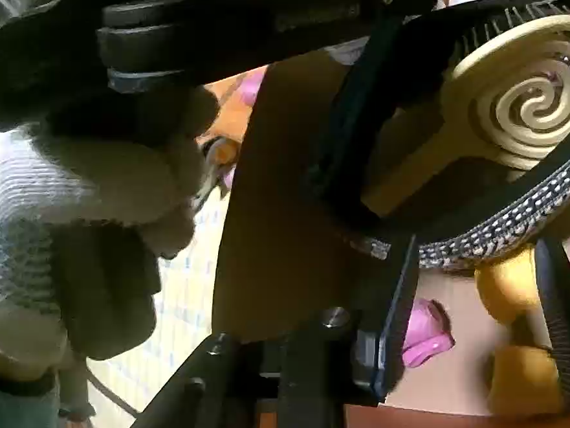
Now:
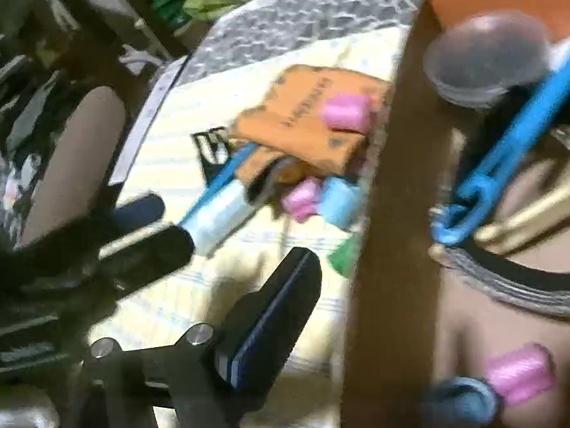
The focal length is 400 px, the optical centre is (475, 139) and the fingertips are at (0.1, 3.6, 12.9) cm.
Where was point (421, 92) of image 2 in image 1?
[312, 59]
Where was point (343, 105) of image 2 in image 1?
[256, 82]
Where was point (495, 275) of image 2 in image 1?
[362, 232]
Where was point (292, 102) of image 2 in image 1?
[223, 87]
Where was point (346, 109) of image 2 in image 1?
[258, 85]
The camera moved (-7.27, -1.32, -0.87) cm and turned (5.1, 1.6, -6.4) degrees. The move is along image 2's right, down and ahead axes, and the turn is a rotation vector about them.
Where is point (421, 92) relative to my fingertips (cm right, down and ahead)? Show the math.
Same point in image 1: (312, 59)
Lens distortion: too large to triangulate
Depth ~ 25.2 cm
Right of the camera = (x - centre x) * depth / focal length = (421 - 475) * 25.2 / 400 = -3.4 cm
Down from the camera = (y - centre y) * depth / focal length = (92 - 139) * 25.2 / 400 = -3.0 cm
Offset = (right, down, depth) - fingertips = (-3.4, -3.0, 25.2) - (0.1, 3.6, 12.9) = (-3.5, -6.6, 12.3) cm
Between the fingers? no
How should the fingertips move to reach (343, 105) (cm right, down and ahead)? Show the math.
Same point in image 1: (256, 82)
Lens distortion: too large to triangulate
Depth ~ 27.4 cm
Right of the camera ~ -9.4 cm
Down from the camera ~ -2.4 cm
Offset = (right, down, depth) - fingertips = (-9.4, -2.4, 27.4) - (0.1, 3.6, 12.9) = (-9.5, -6.0, 14.5) cm
Between the fingers? no
